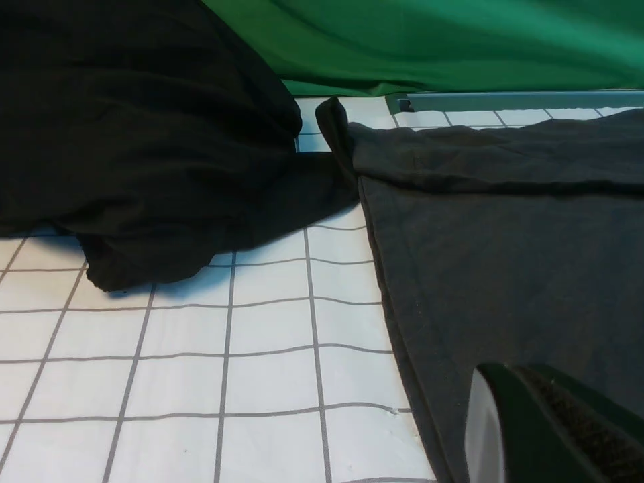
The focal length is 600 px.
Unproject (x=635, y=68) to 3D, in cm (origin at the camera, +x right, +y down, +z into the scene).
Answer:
(30.2, -16.7, 60.6)

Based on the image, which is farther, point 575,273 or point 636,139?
point 636,139

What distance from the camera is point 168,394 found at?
296 mm

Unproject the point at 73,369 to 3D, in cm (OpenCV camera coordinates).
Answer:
(-12.8, 6.7, 30.7)

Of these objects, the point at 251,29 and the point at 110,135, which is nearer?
the point at 110,135

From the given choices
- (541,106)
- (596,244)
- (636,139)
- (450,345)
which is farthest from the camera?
(541,106)

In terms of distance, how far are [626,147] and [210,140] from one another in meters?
0.327

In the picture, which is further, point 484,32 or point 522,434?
point 484,32

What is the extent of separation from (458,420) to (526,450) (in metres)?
0.208

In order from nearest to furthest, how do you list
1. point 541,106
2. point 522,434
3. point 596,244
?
point 522,434 → point 596,244 → point 541,106

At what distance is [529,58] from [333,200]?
29.0cm

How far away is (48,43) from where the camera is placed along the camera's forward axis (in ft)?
1.224

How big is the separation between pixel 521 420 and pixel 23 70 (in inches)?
14.32

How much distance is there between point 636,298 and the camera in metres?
0.350

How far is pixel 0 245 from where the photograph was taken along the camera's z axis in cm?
39.6

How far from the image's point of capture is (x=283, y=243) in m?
0.405

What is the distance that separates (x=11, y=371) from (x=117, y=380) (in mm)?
57

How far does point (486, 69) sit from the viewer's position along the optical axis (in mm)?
599

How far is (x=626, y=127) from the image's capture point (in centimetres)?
52.9

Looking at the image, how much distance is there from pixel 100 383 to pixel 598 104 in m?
0.506

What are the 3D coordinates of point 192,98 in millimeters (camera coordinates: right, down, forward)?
(-81, -90, 376)

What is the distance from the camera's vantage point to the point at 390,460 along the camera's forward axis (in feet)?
0.879

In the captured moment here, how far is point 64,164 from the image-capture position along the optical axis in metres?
0.343
